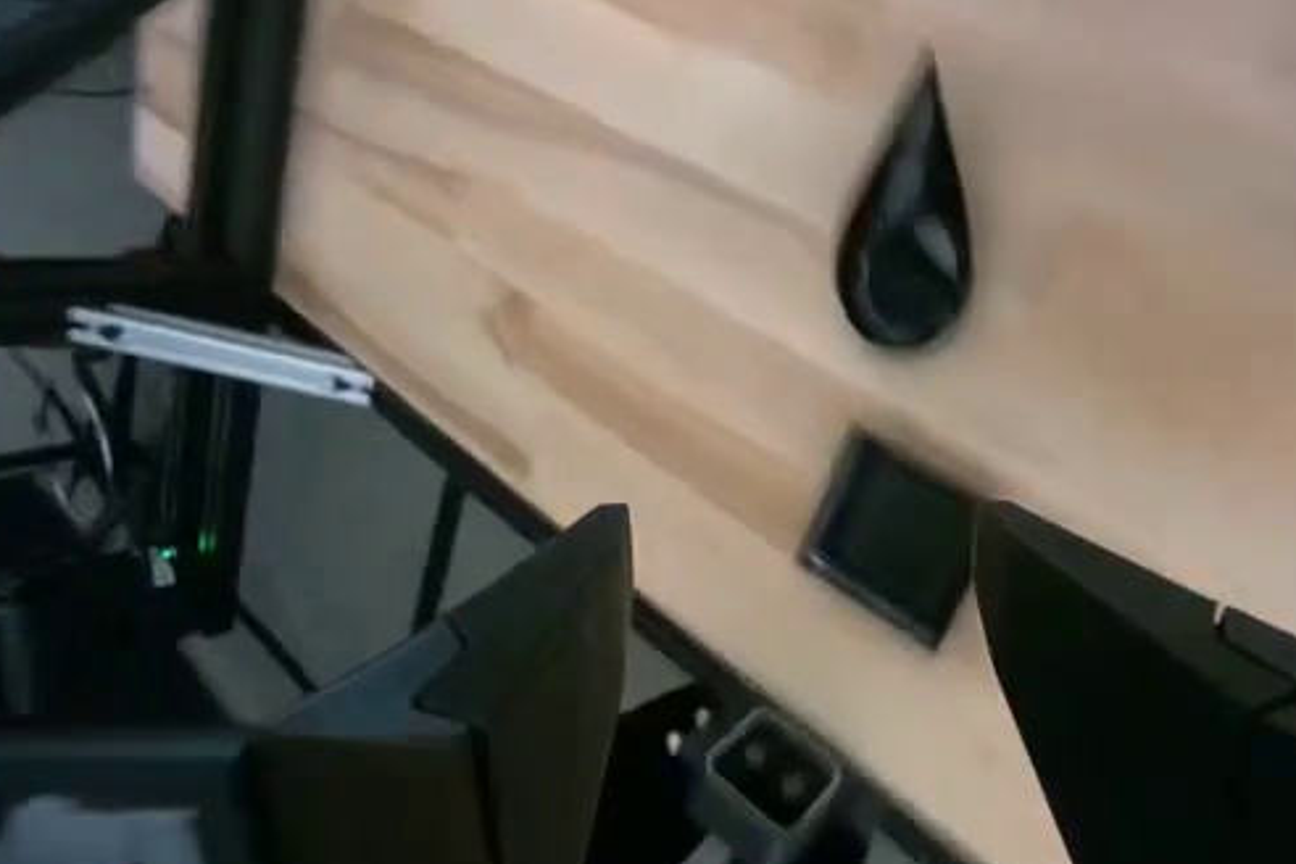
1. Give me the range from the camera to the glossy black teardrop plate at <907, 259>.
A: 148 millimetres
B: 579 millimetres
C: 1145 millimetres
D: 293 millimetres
D: 293 millimetres
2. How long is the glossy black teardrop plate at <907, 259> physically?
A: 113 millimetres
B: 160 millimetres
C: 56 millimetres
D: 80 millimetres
D: 80 millimetres
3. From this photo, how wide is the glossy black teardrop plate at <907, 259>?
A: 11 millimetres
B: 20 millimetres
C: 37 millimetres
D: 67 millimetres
C: 37 millimetres
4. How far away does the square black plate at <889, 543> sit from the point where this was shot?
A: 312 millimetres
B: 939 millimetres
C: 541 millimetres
A: 312 millimetres
